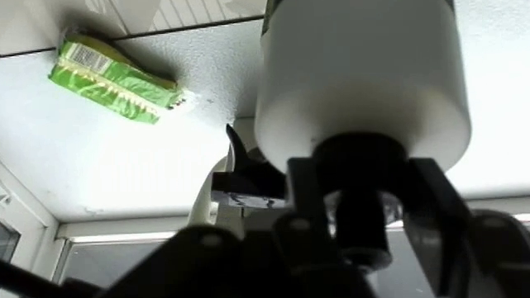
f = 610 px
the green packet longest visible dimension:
12.7 centimeters
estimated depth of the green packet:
60.4 centimeters
